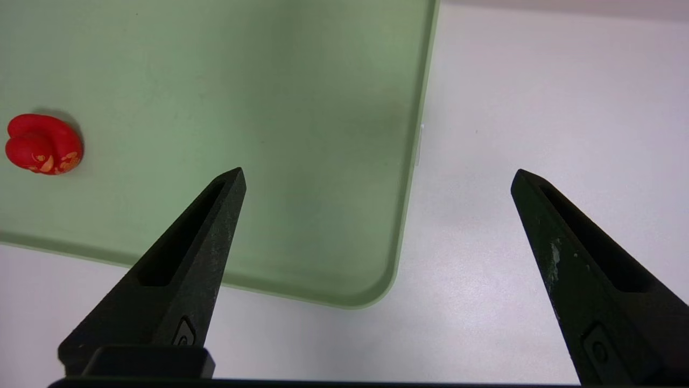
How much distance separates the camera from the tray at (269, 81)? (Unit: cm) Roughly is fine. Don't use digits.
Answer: twenty-six centimetres
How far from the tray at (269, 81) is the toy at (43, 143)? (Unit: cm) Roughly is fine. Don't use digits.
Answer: seventeen centimetres
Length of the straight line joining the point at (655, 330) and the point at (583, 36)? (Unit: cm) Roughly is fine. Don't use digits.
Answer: twenty-five centimetres
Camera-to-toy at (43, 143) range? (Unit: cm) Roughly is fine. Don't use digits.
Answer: twenty-five centimetres
